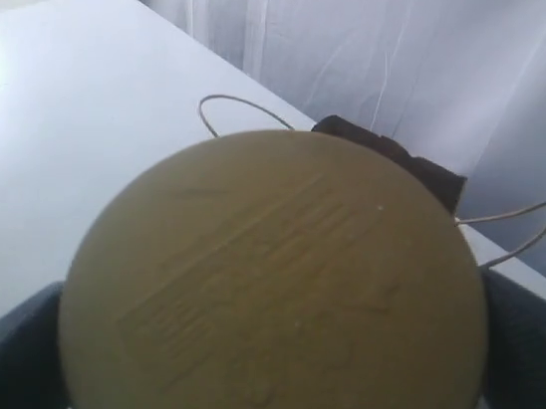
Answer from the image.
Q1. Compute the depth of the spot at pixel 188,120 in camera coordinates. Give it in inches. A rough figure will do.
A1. Its depth is about 35 in.

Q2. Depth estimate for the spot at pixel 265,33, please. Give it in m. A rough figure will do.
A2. Approximately 1.08 m.

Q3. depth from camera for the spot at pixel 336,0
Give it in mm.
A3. About 898 mm.

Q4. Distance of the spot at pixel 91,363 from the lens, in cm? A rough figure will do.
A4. Somewhere near 8 cm.

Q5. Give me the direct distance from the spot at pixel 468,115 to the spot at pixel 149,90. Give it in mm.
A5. Just about 581 mm.

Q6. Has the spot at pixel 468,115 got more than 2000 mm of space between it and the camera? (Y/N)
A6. N

